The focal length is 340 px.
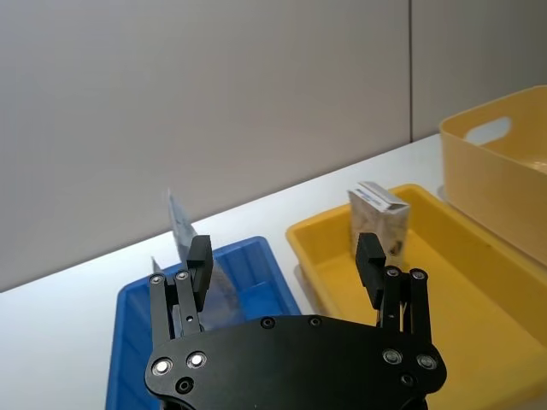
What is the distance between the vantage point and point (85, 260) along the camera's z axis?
53.0cm

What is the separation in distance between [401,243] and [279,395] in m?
0.290

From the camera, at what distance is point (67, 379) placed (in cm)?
38.5

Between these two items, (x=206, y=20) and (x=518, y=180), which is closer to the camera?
(x=518, y=180)

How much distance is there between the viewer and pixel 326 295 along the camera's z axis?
0.325 metres

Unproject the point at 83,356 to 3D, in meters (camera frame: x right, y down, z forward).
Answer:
(-0.230, 0.183, 0.405)

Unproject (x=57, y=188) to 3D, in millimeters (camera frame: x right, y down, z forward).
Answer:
(-294, -24, 456)

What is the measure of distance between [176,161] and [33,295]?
0.965 feet

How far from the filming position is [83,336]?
428mm

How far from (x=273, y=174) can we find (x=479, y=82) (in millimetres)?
483

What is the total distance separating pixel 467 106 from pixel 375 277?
70.7 centimetres

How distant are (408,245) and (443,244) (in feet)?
0.157

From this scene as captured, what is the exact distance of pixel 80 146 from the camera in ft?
1.454

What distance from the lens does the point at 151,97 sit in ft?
1.475

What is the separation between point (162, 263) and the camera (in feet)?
1.679

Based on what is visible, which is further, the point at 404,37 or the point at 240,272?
the point at 404,37

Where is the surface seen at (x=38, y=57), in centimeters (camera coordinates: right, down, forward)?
(-26.8, -17.0, 38.0)

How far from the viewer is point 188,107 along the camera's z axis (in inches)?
18.73

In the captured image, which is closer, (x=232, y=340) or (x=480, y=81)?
(x=232, y=340)

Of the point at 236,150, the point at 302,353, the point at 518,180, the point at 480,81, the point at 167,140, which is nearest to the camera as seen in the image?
the point at 302,353

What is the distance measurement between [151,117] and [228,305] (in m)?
0.278

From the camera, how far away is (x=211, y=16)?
17.00 inches

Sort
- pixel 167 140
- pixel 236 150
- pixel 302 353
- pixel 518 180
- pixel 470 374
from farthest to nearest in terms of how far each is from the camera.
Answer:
pixel 236 150 → pixel 167 140 → pixel 518 180 → pixel 470 374 → pixel 302 353
